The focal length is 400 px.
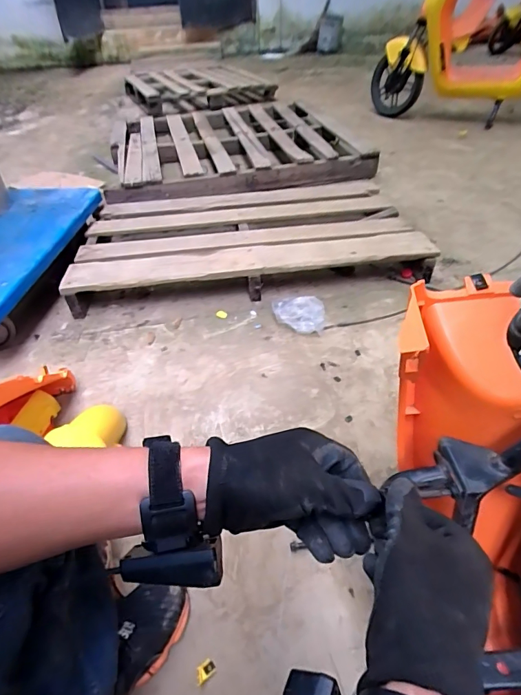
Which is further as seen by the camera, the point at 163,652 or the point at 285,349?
the point at 285,349

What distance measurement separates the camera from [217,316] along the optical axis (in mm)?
1180

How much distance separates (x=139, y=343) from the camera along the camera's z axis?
112.7 centimetres

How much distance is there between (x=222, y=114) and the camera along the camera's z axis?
100.59 inches

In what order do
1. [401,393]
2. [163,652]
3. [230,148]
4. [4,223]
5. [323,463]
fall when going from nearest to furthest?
[323,463] < [401,393] < [163,652] < [4,223] < [230,148]

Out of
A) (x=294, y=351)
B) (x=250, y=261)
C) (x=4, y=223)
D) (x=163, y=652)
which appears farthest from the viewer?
(x=4, y=223)

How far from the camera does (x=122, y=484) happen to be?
259 millimetres

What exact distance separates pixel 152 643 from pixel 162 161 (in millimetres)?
2166

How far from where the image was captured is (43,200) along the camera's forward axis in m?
1.449

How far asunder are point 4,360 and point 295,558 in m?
0.934

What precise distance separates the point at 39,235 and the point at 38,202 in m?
0.291

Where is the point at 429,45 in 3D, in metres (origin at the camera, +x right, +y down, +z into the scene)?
(0.946, -1.698, 2.275)

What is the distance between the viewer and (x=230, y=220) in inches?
57.37

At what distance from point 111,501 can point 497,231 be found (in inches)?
73.06

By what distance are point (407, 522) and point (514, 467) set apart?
4.74 inches

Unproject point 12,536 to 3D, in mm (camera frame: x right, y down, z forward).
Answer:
(-146, 111, 235)

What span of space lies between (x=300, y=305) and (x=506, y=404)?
0.851 meters

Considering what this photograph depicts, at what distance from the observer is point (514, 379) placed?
0.329m

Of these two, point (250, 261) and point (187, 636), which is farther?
point (250, 261)

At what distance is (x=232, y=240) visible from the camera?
1.317 m

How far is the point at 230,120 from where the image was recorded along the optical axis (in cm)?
239.7

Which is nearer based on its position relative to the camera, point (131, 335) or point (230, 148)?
point (131, 335)

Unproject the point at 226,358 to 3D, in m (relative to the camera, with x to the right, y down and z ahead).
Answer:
(-0.089, 0.029, 1.055)
